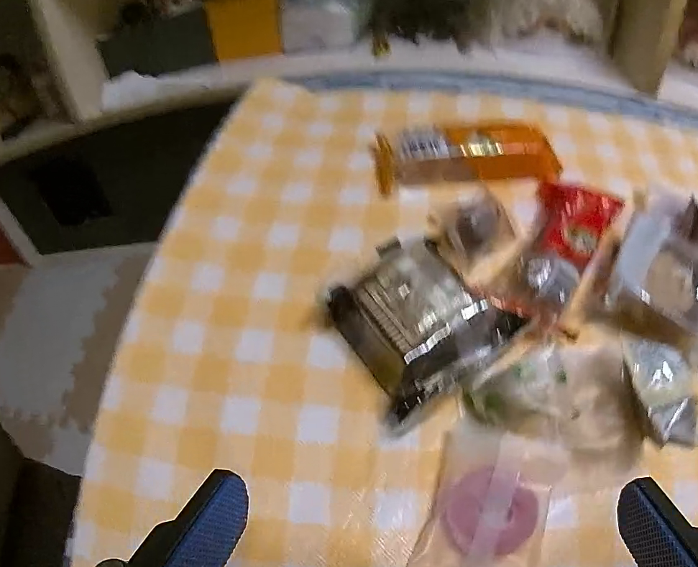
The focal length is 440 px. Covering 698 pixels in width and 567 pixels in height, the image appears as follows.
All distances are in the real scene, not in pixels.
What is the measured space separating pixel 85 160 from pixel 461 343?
0.630 meters

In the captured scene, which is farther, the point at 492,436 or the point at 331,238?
the point at 331,238

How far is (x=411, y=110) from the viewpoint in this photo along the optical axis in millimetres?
377

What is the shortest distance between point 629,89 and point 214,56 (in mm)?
483

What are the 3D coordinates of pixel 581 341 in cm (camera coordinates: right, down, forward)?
(13.6, 3.2, 24.5)

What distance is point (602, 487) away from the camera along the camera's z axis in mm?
195

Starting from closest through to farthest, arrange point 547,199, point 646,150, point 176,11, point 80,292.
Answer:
point 547,199, point 646,150, point 176,11, point 80,292

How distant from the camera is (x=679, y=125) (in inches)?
13.82

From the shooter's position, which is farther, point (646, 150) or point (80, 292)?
point (80, 292)

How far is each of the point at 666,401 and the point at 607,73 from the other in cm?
40.1

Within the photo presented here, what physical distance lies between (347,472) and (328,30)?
1.549 feet

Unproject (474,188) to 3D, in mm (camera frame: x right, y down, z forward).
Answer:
(88, -70, 322)

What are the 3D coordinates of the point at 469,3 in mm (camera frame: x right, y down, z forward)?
(122, -336, 458)

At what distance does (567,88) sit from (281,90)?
272 mm

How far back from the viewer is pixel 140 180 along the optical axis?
613 mm

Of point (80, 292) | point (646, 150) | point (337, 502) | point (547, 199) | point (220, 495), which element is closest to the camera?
point (220, 495)

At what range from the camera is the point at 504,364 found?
0.781 ft

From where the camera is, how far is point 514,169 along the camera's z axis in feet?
1.044

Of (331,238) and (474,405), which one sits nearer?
(474,405)

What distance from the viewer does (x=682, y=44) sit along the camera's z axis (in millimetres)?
405

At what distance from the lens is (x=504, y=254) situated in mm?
287

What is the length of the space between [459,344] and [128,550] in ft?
0.696

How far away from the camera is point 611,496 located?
0.629 feet
